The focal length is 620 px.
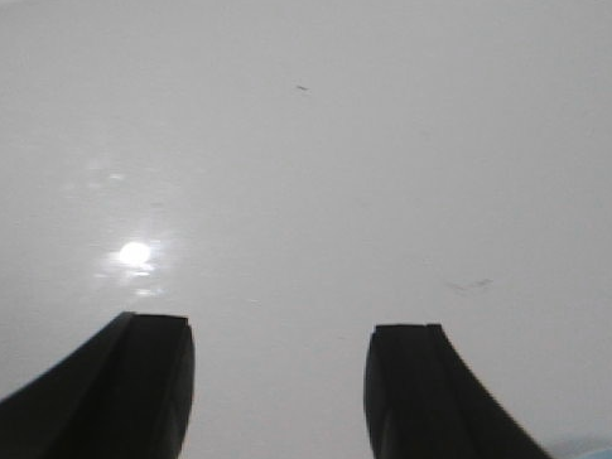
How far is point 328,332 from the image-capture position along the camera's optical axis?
469mm

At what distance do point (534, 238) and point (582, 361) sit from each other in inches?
3.91

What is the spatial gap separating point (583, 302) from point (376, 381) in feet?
1.413

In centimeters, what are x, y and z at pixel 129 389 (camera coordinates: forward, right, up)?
(9.4, -2.7, -2.4)

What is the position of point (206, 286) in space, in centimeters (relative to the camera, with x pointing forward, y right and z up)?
(48.2, -7.8, -4.5)

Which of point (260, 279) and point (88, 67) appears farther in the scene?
point (88, 67)

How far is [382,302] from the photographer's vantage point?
0.479 meters

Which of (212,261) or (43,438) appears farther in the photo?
(212,261)

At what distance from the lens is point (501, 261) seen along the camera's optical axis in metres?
0.495

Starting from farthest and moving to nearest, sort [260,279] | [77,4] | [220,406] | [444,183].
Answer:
[77,4]
[444,183]
[260,279]
[220,406]

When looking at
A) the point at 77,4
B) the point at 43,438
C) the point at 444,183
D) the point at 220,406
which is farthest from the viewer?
the point at 77,4

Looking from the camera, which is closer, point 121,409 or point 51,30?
point 121,409

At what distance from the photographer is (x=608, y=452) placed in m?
0.434

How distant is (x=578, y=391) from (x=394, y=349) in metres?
0.405

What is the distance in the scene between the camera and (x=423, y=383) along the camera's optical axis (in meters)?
0.097

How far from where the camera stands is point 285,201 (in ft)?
1.685

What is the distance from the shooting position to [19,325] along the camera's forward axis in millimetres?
468

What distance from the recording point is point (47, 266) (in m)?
0.488

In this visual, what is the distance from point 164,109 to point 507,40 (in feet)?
1.066

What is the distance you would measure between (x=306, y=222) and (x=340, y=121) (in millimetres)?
103

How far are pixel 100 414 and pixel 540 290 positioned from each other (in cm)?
45.0

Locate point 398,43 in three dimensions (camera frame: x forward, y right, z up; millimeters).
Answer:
(583, 87, 175)

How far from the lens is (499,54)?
57.9 cm
